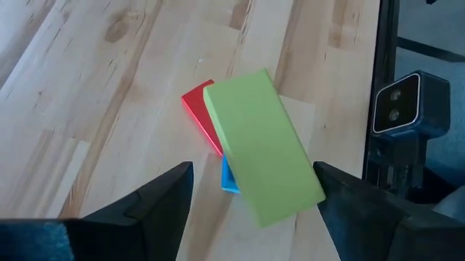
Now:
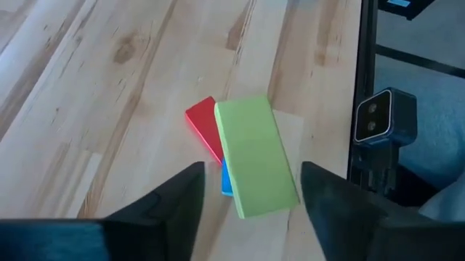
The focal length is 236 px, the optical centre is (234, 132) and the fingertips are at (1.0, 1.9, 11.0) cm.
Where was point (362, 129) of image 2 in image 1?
[383, 119]
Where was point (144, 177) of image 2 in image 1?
[137, 168]
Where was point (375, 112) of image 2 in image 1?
[398, 100]
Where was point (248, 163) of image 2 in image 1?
[252, 156]
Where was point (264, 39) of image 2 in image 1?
[273, 16]
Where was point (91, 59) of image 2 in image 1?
[79, 36]
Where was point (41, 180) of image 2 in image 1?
[21, 170]
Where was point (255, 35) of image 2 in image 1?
[262, 11]
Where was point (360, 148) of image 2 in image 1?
[379, 140]
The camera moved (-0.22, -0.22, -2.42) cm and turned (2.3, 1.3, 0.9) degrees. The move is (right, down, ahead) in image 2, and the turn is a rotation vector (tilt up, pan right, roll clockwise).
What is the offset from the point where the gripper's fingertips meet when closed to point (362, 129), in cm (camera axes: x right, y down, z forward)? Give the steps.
In image 1: (383, 119)
Lens distortion: small
With the camera's turn undone = (383, 119) rotated by (-2.3, -1.3, -0.9) degrees = (375, 126)
Disparity in x = 375 - 362 = 13 px
Pixels from centre = 375 - 234 = 141 px
Depth = (focal length × move right - pixels from centre × move ahead) / disparity = (236 × (-0.22) - 141 × (-2.42)) / 13 = (-51.92 - (-341.22)) / 13 = 289.3 / 13 = 22.3 cm
Right of the camera ≈ 12.3 cm
Down from the camera ≈ -0.3 cm
Offset = (right, down, depth) - fingertips = (12.3, -0.3, 22.3) - (1.0, 1.9, 11.0) = (11.3, -2.2, 11.3) cm
Is that point where the fingertips would close? no
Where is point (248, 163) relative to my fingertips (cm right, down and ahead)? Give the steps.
In image 1: (252, 156)
Lens distortion: small
With the camera's turn undone = (252, 156) rotated by (-2.3, -1.3, -0.9) degrees = (247, 165)
Disparity in y = 165 - 163 = 2 px, too small to triangulate
Depth by eye ≈ 11.6 cm
Right of the camera = (x - centre x) × depth / focal length = (248 - 234) × 11.6 / 236 = 0.7 cm
Down from the camera = (y - centre y) × depth / focal length = (163 - 132) × 11.6 / 236 = 1.5 cm
Offset = (right, down, depth) - fingertips = (0.7, 1.5, 11.6) - (1.0, 1.9, 11.0) = (-0.3, -0.4, 0.6) cm
Is that point where the fingertips would close? maybe
